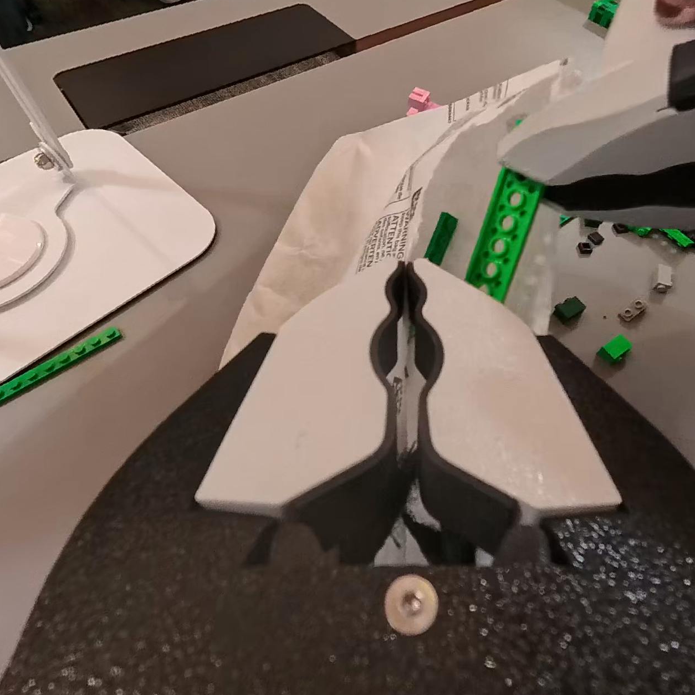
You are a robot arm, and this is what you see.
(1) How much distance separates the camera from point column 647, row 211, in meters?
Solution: 0.116 m
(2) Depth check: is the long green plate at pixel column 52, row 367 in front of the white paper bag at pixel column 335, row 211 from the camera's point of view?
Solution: no
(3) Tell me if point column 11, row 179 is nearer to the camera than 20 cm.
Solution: no
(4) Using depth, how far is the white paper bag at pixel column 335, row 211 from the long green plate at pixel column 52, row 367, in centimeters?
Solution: 17.3 cm
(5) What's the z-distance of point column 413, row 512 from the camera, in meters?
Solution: 0.186 m
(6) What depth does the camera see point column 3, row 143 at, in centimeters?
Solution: 35.7 cm
